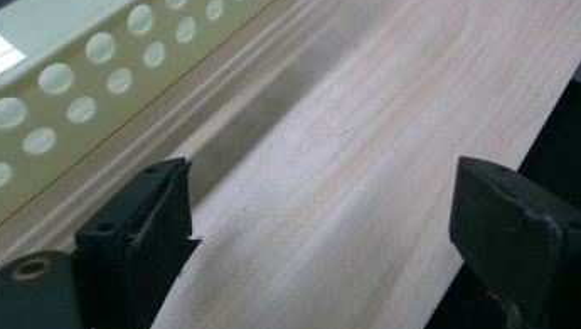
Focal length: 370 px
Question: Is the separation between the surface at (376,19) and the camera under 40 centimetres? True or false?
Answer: True

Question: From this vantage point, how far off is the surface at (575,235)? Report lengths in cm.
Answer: Approx. 6.2 centimetres

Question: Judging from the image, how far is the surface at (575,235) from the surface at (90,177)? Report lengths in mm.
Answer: Approx. 135 millimetres

